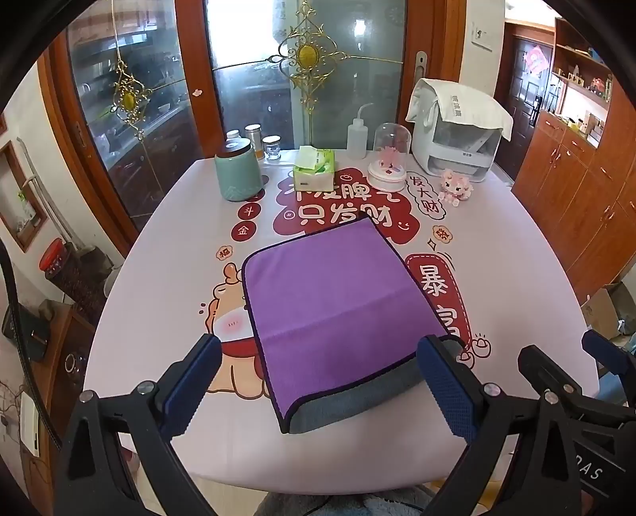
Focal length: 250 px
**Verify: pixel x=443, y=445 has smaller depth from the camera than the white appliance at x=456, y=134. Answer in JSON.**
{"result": true}

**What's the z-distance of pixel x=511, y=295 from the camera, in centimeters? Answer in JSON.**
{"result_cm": 39.6}

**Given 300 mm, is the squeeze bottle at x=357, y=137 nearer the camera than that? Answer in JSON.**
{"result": false}

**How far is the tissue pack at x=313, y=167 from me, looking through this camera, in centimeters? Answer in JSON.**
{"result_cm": 55.9}

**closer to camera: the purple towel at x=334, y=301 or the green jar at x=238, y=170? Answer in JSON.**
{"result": "purple towel"}

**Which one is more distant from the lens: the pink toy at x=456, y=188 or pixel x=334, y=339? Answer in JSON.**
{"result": "pink toy at x=456, y=188"}

